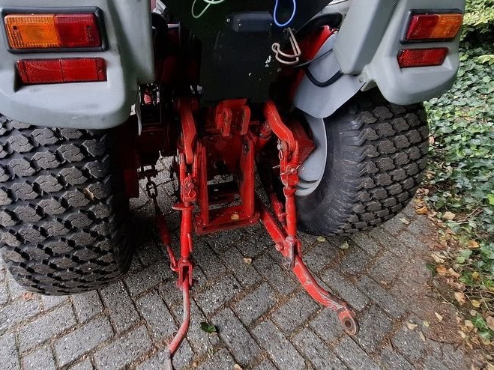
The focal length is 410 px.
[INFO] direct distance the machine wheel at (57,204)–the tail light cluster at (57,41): 0.45 m
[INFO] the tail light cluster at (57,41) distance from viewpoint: 0.93 m
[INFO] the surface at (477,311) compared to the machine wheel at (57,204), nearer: The machine wheel at (57,204)
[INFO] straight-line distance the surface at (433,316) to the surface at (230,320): 0.75 m
